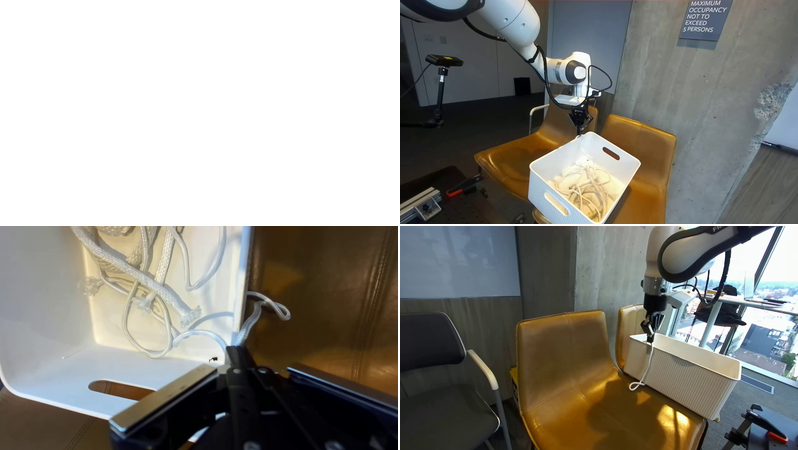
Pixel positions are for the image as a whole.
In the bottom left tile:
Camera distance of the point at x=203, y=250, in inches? 13
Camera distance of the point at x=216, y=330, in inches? 14
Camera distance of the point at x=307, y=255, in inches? 13
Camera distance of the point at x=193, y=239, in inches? 13
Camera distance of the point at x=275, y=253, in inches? 13
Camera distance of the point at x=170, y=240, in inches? 13
